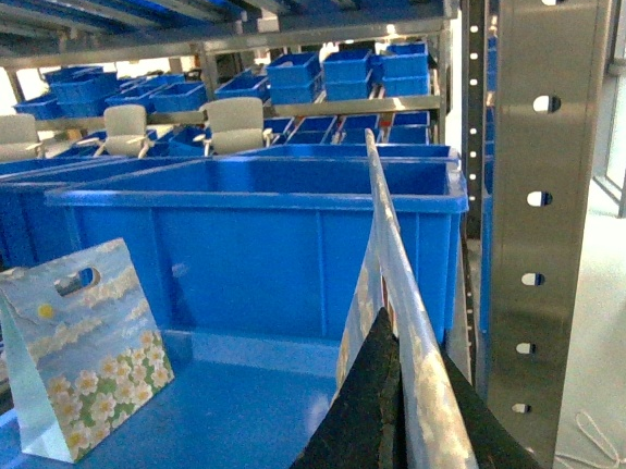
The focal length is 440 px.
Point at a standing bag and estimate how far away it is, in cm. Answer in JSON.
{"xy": [82, 347], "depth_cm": 36.6}
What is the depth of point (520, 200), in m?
0.238
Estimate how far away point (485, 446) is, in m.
0.062
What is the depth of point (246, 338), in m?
0.475
